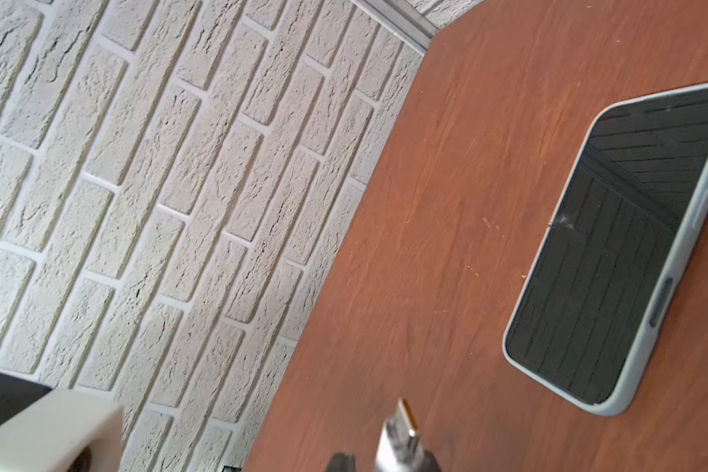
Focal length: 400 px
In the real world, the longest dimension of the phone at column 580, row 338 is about 15.4 cm.
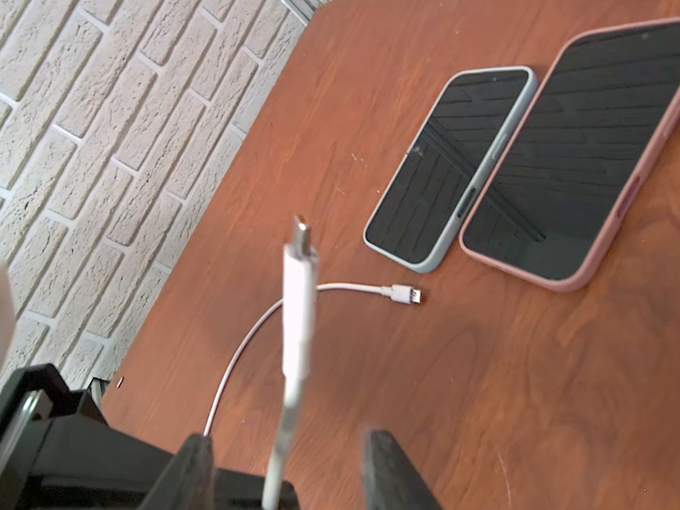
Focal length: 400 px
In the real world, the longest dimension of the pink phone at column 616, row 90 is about 15.4 cm.
